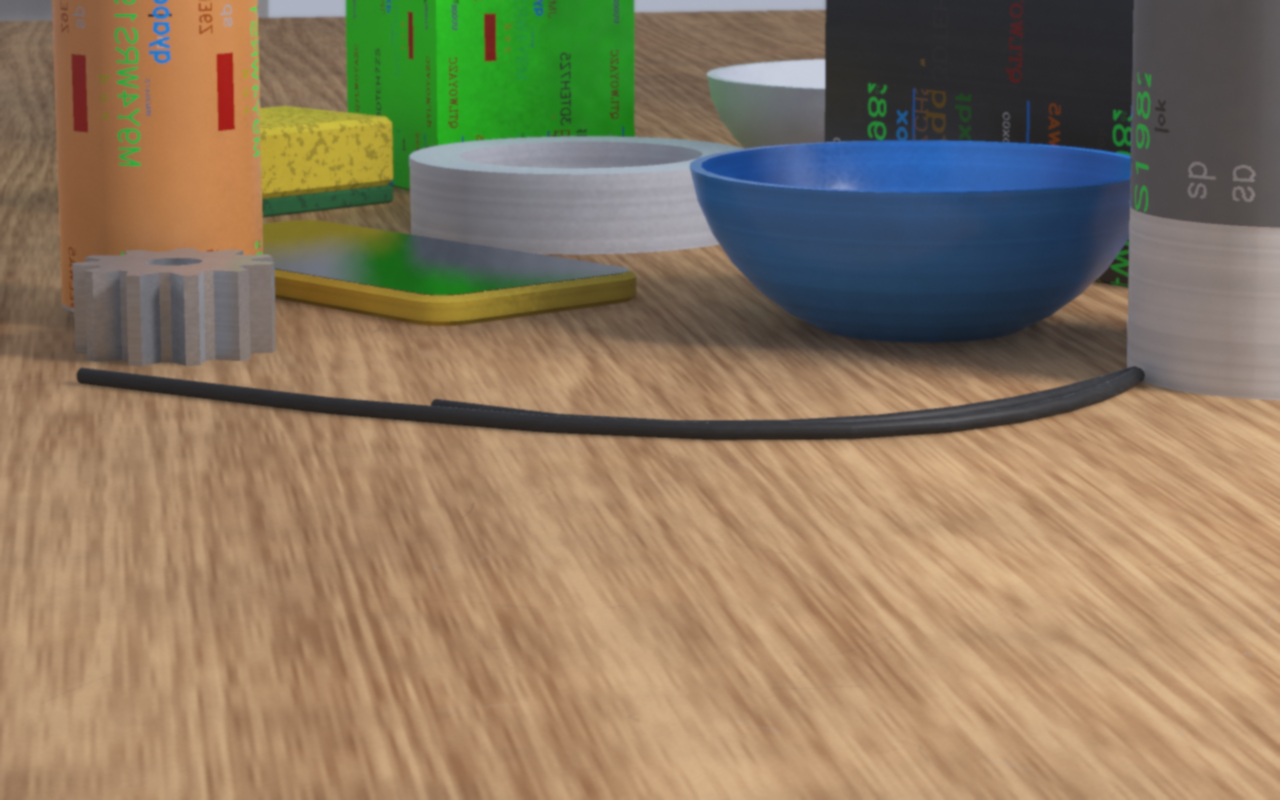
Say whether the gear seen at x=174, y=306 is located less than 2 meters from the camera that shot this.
yes

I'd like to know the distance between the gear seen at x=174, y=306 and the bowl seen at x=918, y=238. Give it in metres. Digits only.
0.182

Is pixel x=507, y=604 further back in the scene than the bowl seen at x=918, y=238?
no

